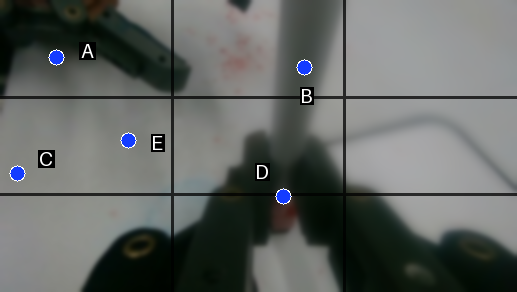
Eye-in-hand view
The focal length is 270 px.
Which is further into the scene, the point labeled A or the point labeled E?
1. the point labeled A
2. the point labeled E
1

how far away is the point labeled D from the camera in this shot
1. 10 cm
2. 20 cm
1

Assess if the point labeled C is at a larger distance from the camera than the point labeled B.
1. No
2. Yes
2

